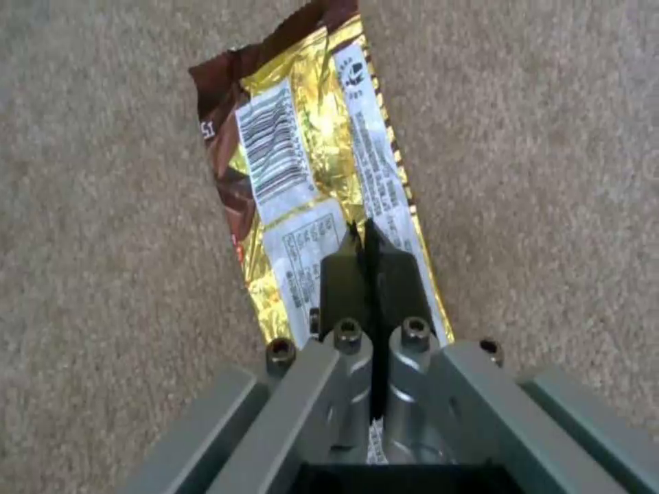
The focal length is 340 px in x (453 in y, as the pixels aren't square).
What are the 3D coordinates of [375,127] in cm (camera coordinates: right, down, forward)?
(2.0, -3.9, 14.6)

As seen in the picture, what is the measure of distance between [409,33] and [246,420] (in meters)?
0.141

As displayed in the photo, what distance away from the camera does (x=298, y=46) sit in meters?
0.148

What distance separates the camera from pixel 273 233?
0.142m

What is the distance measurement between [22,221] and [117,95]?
5.7 centimetres

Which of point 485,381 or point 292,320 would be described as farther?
point 292,320

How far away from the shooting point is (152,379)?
14.0 cm

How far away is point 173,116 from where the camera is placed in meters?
0.149

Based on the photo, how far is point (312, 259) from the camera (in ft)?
0.461

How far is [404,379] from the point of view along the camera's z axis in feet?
0.298

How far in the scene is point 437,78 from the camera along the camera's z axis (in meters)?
0.152

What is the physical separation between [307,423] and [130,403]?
10.9cm

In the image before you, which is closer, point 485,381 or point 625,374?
point 485,381

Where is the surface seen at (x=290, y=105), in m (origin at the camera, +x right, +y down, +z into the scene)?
(-0.017, -0.046, 0.144)

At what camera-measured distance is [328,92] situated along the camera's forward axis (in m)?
0.145

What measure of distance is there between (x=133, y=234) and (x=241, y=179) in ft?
0.164

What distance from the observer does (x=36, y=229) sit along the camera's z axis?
144 mm

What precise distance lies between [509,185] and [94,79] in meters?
0.189

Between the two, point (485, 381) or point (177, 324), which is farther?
point (177, 324)

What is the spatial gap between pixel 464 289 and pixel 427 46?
8.4cm

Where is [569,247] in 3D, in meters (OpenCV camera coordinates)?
(0.106, 0.000, 0.147)
